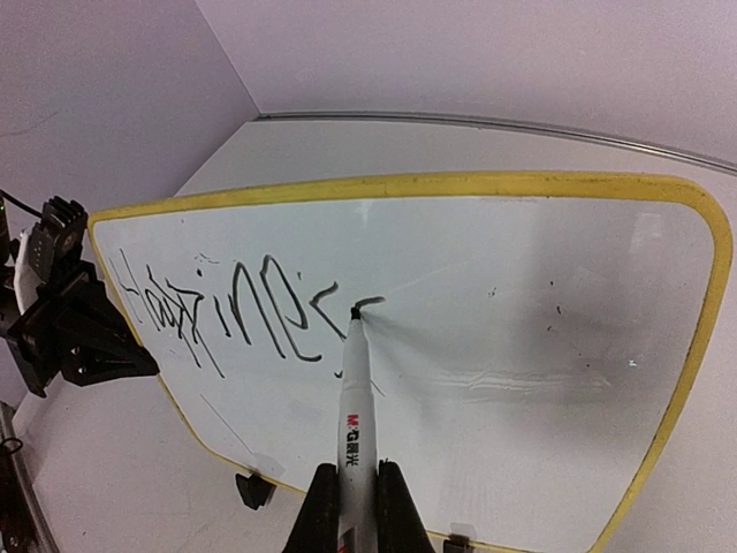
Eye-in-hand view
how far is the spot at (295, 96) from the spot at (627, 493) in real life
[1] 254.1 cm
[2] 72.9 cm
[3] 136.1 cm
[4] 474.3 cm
2
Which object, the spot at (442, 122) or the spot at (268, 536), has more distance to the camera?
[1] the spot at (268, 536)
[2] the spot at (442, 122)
2
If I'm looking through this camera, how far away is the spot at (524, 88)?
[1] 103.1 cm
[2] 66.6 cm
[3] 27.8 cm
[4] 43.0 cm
4
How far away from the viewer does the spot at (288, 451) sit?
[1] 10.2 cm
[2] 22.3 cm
2
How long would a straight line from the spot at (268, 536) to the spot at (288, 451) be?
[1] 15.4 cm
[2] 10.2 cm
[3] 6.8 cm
2
